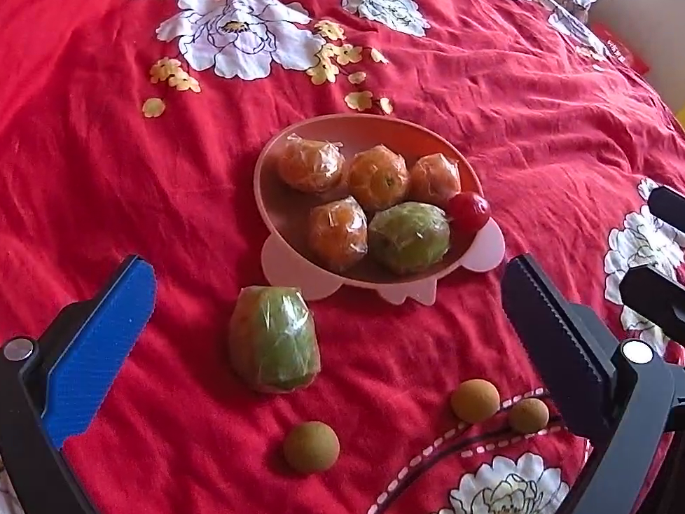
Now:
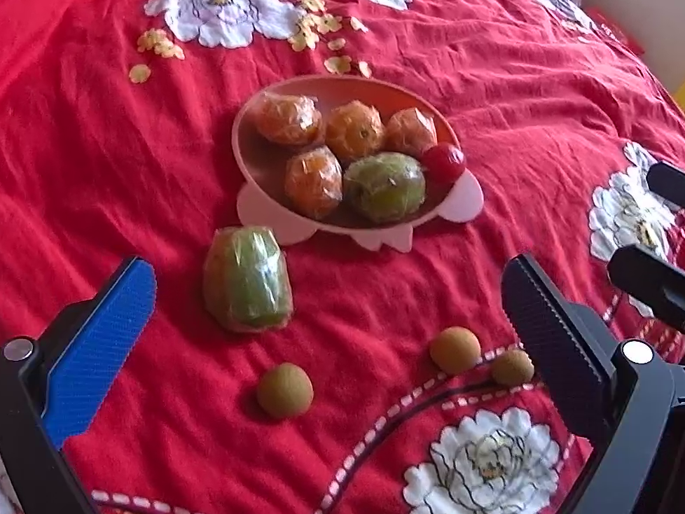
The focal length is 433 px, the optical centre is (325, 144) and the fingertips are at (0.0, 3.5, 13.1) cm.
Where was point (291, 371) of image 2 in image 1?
[318, 430]
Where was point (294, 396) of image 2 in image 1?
[321, 453]
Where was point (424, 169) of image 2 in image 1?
[449, 219]
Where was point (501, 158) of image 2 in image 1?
[521, 202]
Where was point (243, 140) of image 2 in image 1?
[265, 187]
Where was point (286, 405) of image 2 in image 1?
[313, 461]
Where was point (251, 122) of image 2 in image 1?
[272, 168]
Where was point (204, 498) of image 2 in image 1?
out of view
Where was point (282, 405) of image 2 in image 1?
[309, 462]
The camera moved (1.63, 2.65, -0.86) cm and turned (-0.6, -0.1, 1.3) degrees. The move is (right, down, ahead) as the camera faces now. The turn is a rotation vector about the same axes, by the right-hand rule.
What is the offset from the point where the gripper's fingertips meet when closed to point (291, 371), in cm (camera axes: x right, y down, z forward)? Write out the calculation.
In image 1: (318, 430)
Lens distortion: too large to triangulate
Depth ≈ 18.0 cm
Right of the camera ≈ -1.6 cm
Down from the camera ≈ 10.5 cm
Offset = (right, down, depth) - fingertips = (-1.6, 10.5, 18.0) - (0.0, 3.5, 13.1) = (-1.6, 7.0, 4.9) cm
Would the fingertips close on that exact spot? no
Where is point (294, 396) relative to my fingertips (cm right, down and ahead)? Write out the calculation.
In image 1: (321, 453)
Lens distortion: too large to triangulate
Depth ≈ 17.1 cm
Right of the camera ≈ -1.4 cm
Down from the camera ≈ 11.4 cm
Offset = (right, down, depth) - fingertips = (-1.4, 11.4, 17.1) - (0.0, 3.5, 13.1) = (-1.4, 7.9, 4.0) cm
Would the fingertips close on that exact spot? no
